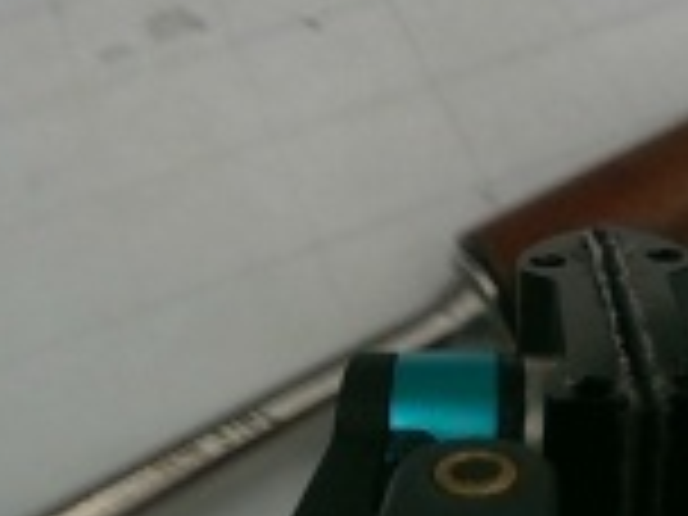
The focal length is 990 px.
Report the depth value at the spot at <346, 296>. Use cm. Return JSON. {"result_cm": 12.2}
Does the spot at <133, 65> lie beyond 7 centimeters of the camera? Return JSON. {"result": true}
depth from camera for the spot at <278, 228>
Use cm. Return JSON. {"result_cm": 12.9}
